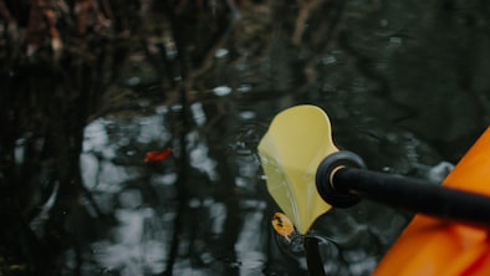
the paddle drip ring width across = 0.069 m
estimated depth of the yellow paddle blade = 1.098 m
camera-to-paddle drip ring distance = 0.939 m
